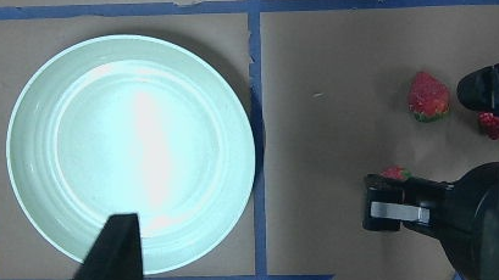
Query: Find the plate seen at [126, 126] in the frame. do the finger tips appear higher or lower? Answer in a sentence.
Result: In the frame, the finger tips appear lower than the plate seen at [126, 126].
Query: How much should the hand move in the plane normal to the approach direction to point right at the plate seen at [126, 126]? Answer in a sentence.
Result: It's 0.13 metres to the left and 0.05 metres down in the gripper's frame.
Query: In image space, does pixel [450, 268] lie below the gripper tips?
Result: Yes.
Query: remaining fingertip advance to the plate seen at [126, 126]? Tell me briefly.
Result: About 0.30 metres.
